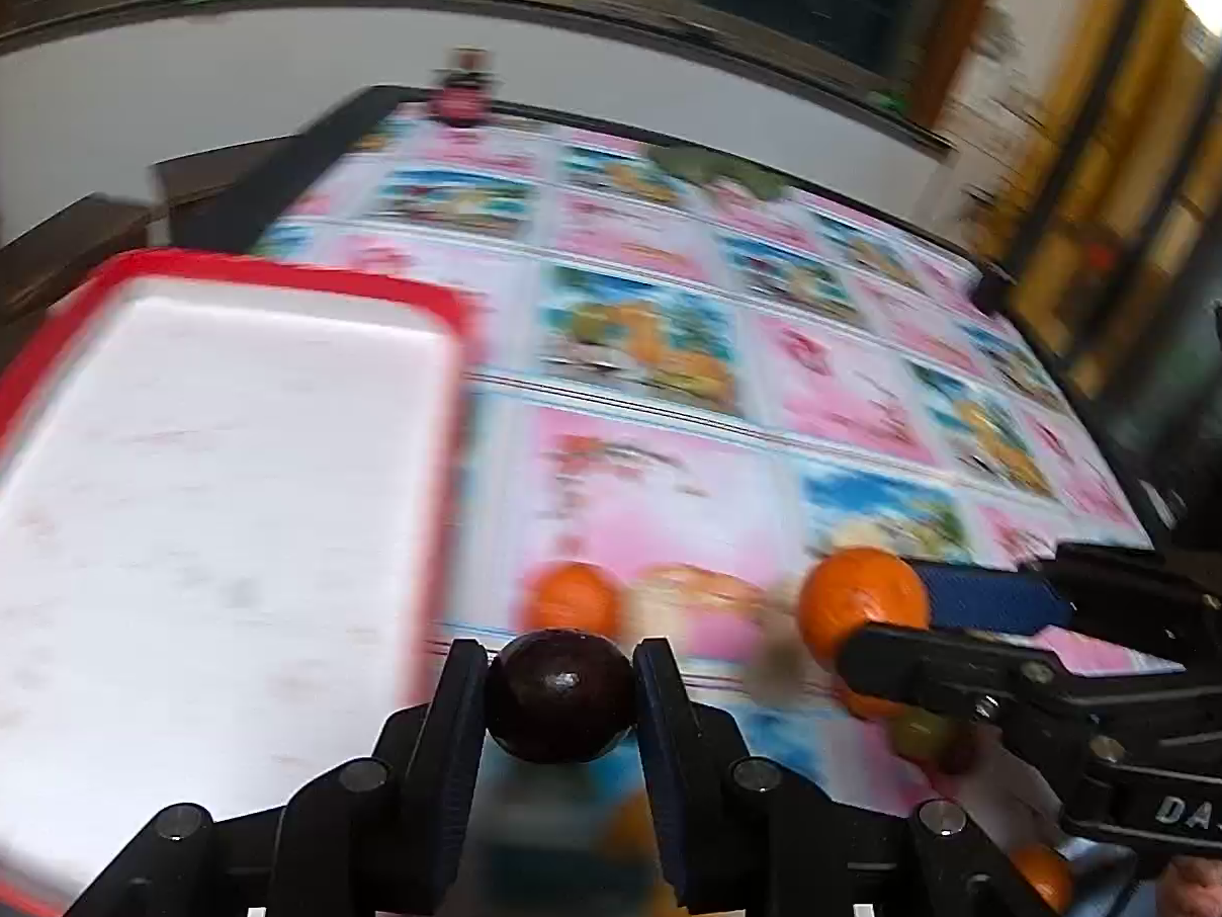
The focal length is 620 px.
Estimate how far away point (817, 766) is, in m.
0.209
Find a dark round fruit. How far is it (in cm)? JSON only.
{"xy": [557, 693], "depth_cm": 10.9}
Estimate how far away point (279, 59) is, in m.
1.081
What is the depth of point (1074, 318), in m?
1.179
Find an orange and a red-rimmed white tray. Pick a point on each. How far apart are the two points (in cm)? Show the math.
Orange: pixel (580, 598), depth ≈ 20.8 cm
Red-rimmed white tray: pixel (164, 580), depth ≈ 19.1 cm
Difference in the image plane ≈ 14.9 cm
Depth difference = 20.8 - 19.1 = 1.7 cm
Straight-line distance = √(difference in the image plane² + depth difference²) = √(14.9² + 1.7²) = 15.0 cm
